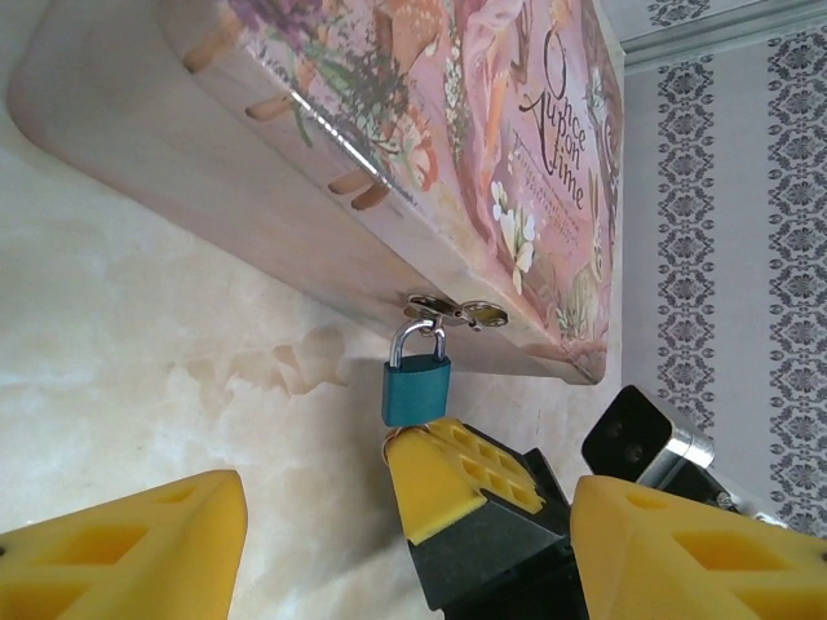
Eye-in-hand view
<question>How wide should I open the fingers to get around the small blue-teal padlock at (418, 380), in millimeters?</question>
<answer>That'd be about 24 mm.</answer>
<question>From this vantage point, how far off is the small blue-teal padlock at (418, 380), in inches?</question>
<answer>7 in.</answer>
